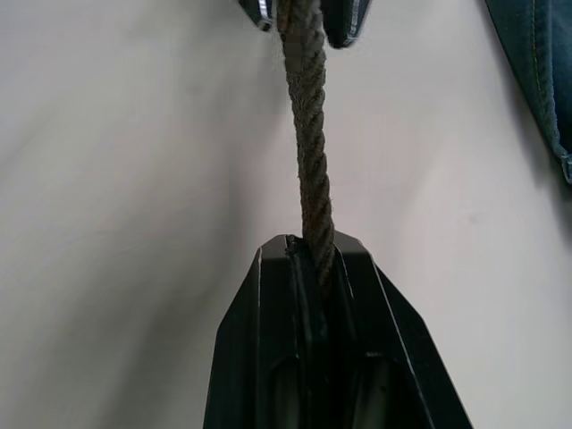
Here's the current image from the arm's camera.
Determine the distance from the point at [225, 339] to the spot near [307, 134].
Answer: 44 millimeters.
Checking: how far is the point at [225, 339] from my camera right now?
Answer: 61 millimeters.
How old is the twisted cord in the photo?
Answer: Can't tell from the photo
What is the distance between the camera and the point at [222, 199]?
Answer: 151 millimeters.
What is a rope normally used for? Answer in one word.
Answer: Tying
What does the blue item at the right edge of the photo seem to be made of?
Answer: Denim fabric
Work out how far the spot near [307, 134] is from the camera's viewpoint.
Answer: 75 millimeters.
